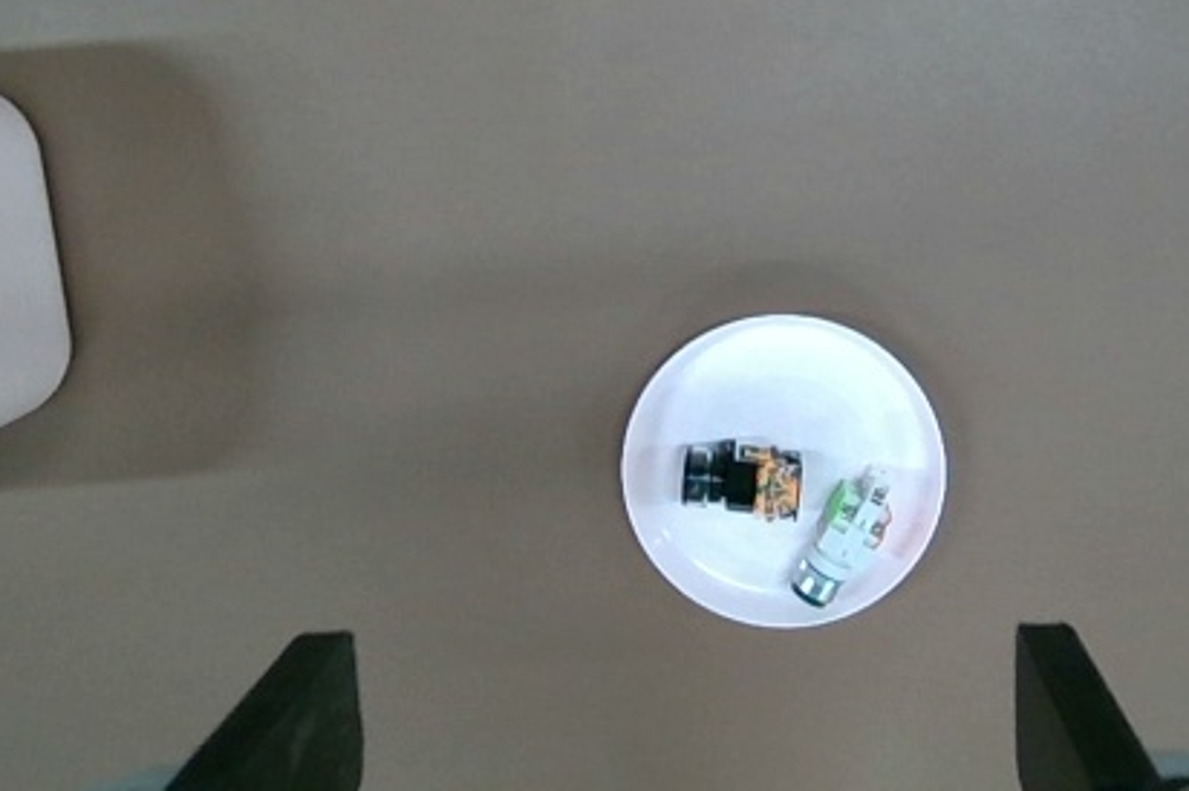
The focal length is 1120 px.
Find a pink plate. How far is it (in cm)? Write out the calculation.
Pixel: (771, 382)
Opposite edges: (621, 472), (948, 472)
Size in the image = 948 - 621 = 327 px
Physical size ≈ 18.7 cm
Distance from the camera = focal length * physical size / size in the image = 1120 * 18.7 / 327 = 64.0 cm
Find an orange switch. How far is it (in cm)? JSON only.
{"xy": [751, 480], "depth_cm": 63.1}
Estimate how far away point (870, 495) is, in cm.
63.0
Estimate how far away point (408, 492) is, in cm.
66.8
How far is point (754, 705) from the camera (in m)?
0.676
